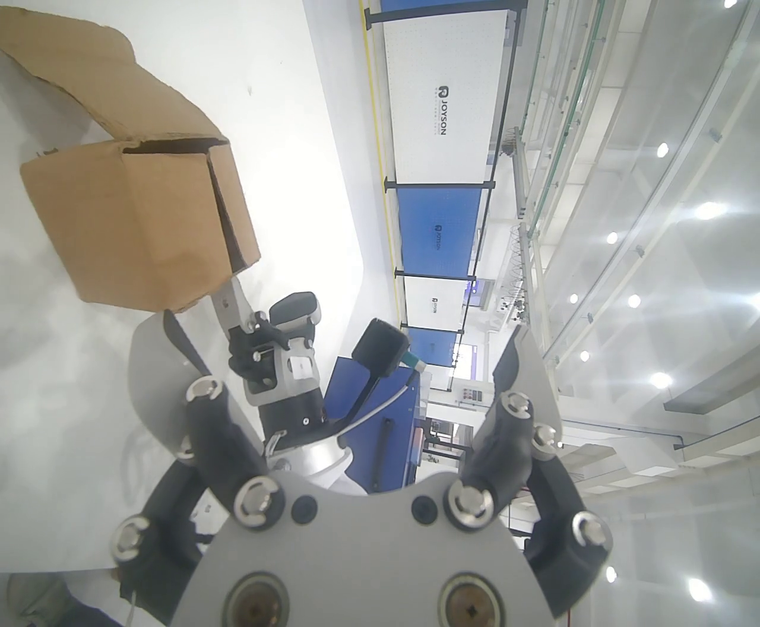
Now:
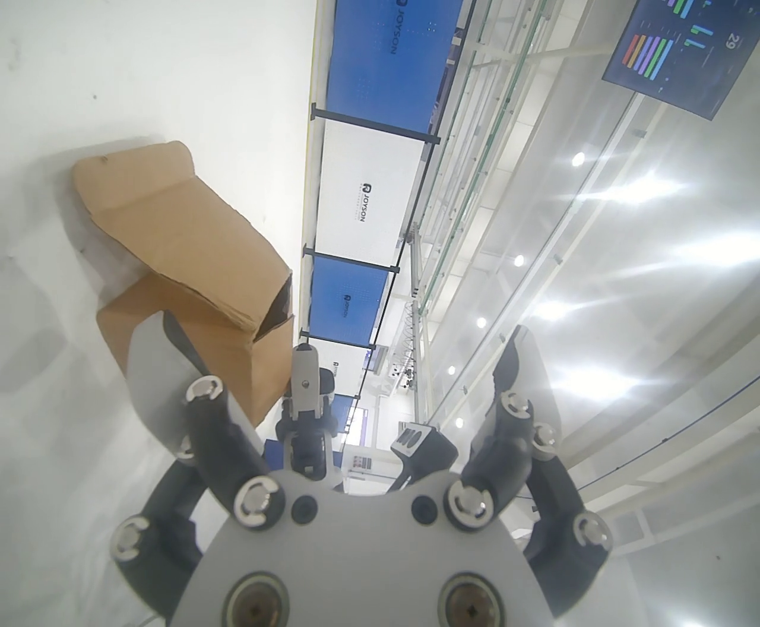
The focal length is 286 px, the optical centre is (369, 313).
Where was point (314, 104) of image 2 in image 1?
[368, 10]
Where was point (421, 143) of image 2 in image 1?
[503, 19]
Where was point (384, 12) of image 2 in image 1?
out of view
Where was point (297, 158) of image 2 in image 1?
[290, 20]
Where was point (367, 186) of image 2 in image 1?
[443, 89]
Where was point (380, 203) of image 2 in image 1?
[462, 108]
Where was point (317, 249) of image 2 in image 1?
[399, 180]
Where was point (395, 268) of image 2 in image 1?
[490, 183]
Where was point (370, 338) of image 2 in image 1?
[468, 270]
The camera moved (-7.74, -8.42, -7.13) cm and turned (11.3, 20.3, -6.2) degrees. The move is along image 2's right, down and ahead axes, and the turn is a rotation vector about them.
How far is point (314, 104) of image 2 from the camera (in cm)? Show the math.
In image 1: (368, 10)
Lens distortion: too large to triangulate
Depth by eye ≈ 252.3 cm
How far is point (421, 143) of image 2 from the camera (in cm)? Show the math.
In image 1: (503, 19)
Lens distortion: too large to triangulate
Depth by eye ≈ 254.1 cm
